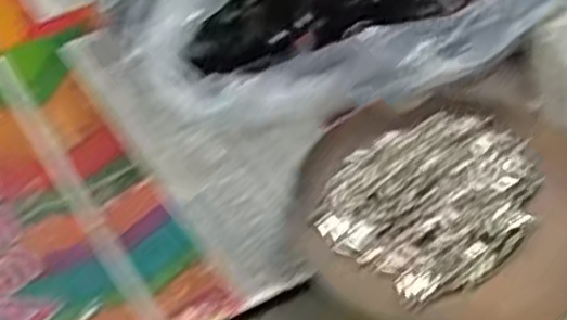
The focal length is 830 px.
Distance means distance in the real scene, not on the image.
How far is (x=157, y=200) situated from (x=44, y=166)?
2.02 inches

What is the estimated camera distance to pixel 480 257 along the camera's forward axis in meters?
0.291

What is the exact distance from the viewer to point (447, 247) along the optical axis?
0.964 ft

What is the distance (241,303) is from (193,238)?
0.036 meters

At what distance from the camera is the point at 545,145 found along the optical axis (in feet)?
1.052

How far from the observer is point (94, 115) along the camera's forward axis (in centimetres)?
35.9

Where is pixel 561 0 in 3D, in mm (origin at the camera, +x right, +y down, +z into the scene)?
(120, -69, 360)

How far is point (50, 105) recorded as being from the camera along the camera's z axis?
36.3 cm

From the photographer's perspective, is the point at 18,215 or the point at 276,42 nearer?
the point at 18,215

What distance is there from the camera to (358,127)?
1.105ft

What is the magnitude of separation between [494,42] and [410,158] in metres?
0.072

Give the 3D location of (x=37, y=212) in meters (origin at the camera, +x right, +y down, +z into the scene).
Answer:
(-0.095, 0.020, 0.322)

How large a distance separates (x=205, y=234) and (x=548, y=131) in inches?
5.47

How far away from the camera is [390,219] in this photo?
0.302m

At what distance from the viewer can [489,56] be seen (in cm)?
34.8

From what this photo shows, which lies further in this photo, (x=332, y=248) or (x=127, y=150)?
(x=127, y=150)

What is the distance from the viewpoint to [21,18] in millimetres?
409

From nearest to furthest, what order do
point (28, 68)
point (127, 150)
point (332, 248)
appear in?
point (332, 248), point (127, 150), point (28, 68)

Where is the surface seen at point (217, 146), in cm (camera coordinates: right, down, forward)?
(-2.7, -0.5, 33.8)

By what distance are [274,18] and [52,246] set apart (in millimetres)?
140

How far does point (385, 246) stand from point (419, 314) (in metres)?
0.031

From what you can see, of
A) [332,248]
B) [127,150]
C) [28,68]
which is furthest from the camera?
[28,68]

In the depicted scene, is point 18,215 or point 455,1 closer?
point 18,215
